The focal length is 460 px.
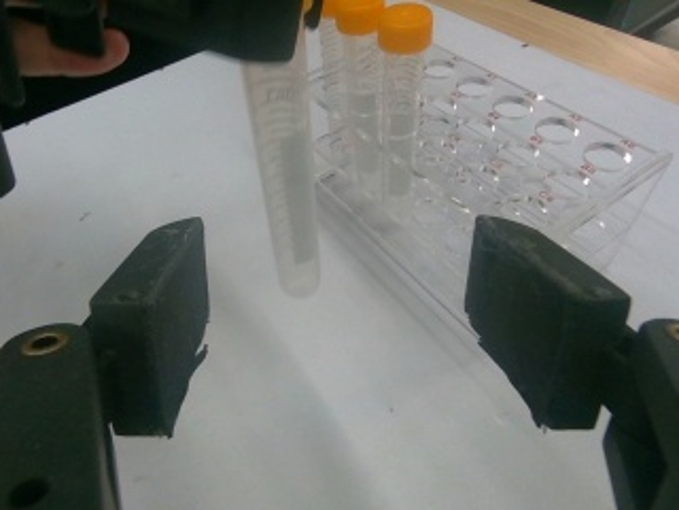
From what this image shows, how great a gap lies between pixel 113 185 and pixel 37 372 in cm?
28.9

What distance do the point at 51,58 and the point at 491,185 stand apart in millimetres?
165

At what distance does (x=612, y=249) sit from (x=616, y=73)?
0.219 meters

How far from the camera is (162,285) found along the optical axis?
74mm

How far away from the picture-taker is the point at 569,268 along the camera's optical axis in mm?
82

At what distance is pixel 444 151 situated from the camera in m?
0.206

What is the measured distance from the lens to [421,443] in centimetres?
19.6

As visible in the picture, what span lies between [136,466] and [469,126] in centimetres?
21.2

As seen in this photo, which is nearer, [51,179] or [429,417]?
[429,417]

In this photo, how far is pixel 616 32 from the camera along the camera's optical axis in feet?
1.405

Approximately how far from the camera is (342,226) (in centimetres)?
27.7

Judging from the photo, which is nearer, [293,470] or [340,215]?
[293,470]

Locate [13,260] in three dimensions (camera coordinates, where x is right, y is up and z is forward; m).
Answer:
(-0.206, -0.003, 0.276)

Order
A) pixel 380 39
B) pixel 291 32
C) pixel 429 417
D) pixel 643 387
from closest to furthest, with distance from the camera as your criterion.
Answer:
pixel 643 387 → pixel 291 32 → pixel 380 39 → pixel 429 417

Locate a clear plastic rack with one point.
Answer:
(535, 149)

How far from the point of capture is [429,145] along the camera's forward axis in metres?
0.210

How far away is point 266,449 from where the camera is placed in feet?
0.648

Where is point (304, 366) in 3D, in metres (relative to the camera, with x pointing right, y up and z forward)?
(-0.017, -0.053, 0.221)
